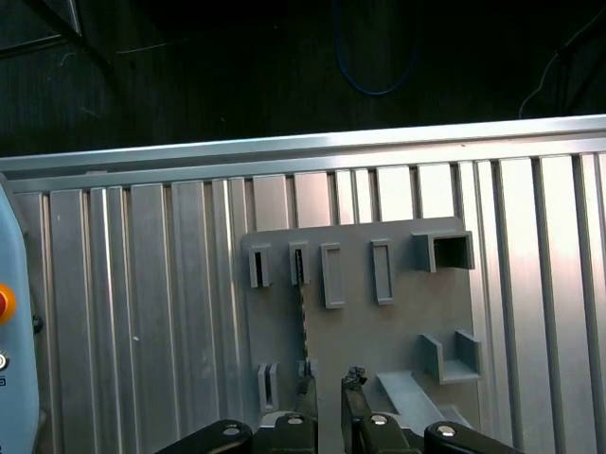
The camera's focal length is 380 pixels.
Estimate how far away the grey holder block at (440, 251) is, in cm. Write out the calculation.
True size ≈ 4.6 cm
Opposite edges: (416, 253), (472, 249)
Size in pixels = √((472 − 416)² + (253 − 249)²) = 56 px
Distance from the camera = focal length × true size / size in pixels = 380 × 4.6 / 56 = 31.2 cm
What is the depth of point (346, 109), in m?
1.154
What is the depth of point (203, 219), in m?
0.358
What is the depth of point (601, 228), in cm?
36.0
